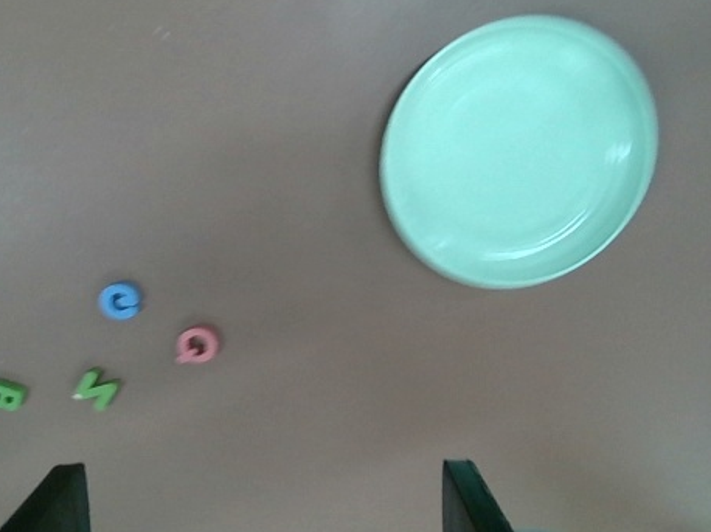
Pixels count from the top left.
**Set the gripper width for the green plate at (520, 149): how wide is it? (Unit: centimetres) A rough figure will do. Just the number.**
20

